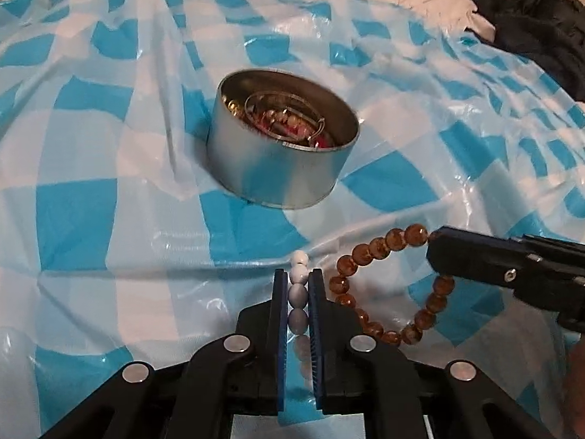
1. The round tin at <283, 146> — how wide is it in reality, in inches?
3.5in
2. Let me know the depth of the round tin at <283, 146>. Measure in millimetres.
175mm
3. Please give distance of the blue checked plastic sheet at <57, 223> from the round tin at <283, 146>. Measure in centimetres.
13.9cm
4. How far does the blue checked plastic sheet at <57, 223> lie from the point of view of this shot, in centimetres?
15.2cm
